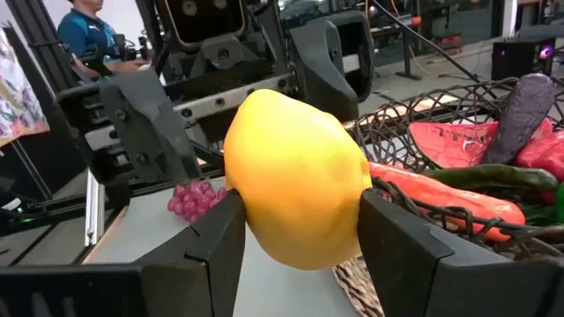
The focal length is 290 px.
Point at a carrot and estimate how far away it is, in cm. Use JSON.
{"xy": [426, 189], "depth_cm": 23.1}
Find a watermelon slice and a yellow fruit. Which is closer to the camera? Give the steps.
Watermelon slice: pixel (451, 143), depth ~ 34.0 cm
Yellow fruit: pixel (296, 164), depth ~ 9.6 cm
Compare the depths: 9.6 < 34.0
Closer: yellow fruit
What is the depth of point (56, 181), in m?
2.858
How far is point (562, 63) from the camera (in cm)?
277.5
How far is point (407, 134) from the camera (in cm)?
36.8
